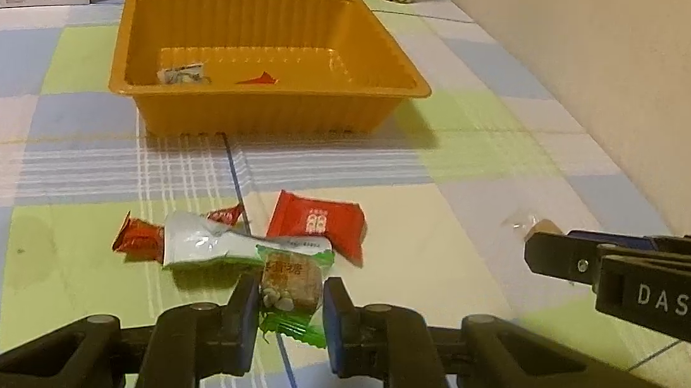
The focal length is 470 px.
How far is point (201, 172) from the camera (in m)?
0.377
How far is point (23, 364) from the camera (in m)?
0.072
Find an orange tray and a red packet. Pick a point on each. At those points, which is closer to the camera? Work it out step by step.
Orange tray: pixel (338, 69), depth ~ 52.8 cm
Red packet: pixel (296, 215), depth ~ 33.7 cm
Comparison: 33.7 < 52.8
Closer: red packet
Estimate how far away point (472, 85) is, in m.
0.564
